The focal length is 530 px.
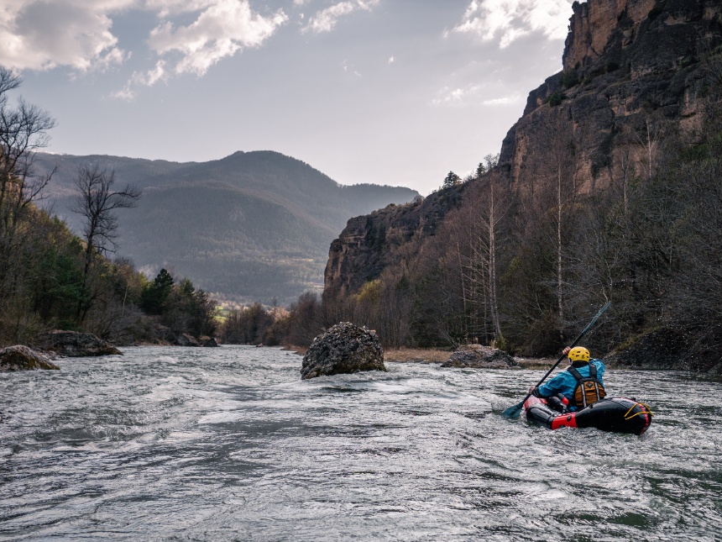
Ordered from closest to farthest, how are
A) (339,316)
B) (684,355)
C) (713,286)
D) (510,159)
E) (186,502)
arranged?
(186,502) < (713,286) < (684,355) < (339,316) < (510,159)

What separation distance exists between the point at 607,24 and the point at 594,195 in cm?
4415

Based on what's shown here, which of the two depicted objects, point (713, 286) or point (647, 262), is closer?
point (713, 286)

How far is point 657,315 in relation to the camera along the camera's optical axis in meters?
22.1

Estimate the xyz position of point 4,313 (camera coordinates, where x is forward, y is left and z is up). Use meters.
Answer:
(21.05, 14.77, -1.78)

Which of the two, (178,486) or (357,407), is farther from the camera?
(357,407)

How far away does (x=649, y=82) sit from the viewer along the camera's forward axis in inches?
2063

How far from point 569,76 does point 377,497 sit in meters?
70.2

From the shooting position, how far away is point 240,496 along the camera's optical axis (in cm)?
414

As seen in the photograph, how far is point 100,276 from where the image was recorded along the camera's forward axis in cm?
4311

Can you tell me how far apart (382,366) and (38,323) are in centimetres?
1779

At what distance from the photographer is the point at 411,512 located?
3.85m

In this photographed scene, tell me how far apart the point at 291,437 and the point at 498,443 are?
2.59m

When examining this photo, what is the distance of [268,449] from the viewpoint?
236 inches

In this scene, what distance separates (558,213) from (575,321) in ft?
21.7

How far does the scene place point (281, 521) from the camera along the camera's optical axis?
357 centimetres

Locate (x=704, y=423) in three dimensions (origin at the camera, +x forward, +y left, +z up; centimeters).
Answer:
(791, -497, -220)

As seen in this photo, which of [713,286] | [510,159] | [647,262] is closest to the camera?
[713,286]

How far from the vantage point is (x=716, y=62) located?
22.2m

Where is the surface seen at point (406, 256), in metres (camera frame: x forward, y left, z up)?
(70.30, -5.99, 1.88)

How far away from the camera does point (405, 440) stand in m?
6.64

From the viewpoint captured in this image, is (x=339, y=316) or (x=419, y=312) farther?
(x=339, y=316)

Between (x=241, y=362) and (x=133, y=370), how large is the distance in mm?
10341
